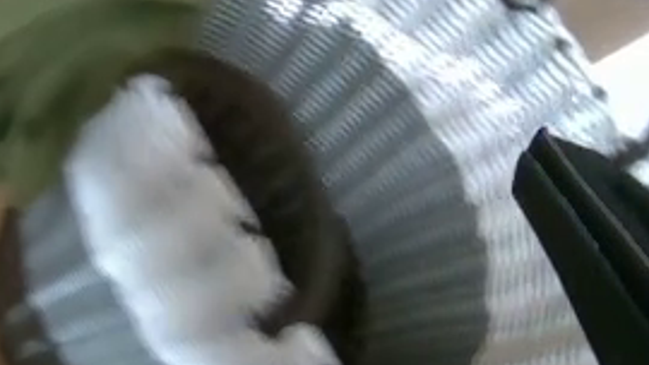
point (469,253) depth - 677 mm.
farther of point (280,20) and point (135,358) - Point (280,20).
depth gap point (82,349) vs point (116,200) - 127 mm.
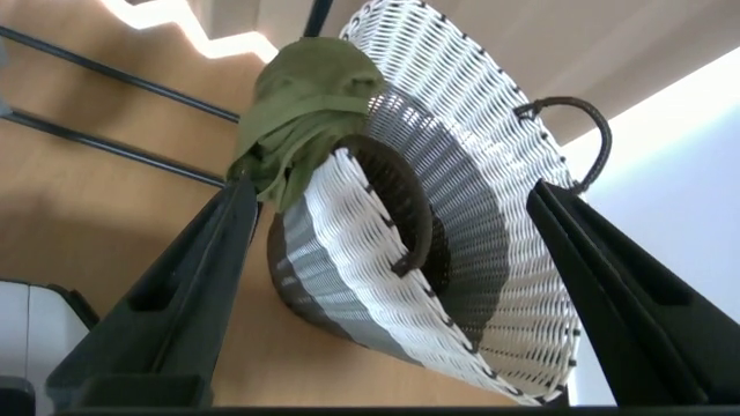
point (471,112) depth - 613 mm.
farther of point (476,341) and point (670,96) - Point (670,96).
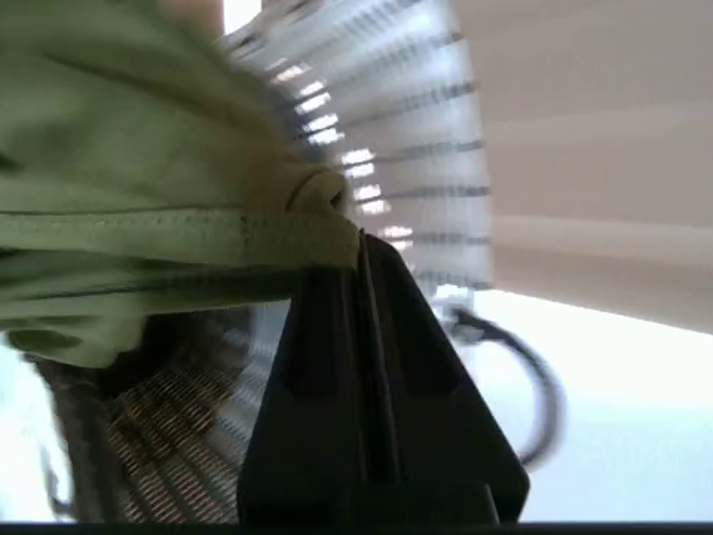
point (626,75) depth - 497 mm.
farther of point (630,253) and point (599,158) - Point (630,253).
